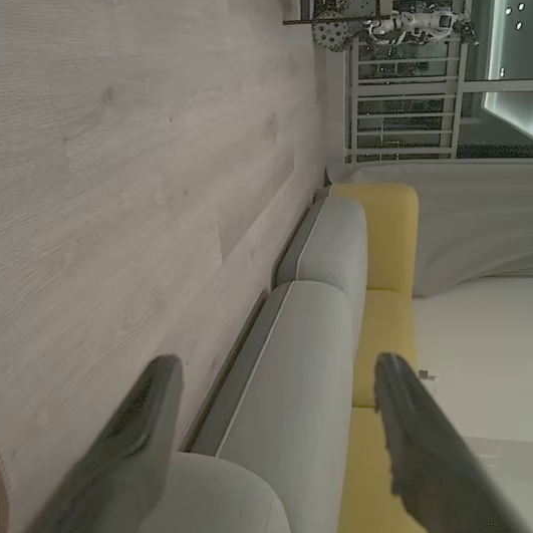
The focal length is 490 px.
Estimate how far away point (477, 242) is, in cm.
380.9
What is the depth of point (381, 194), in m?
3.103
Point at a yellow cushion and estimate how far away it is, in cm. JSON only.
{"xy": [389, 201], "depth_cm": 307.2}
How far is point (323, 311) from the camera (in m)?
1.767
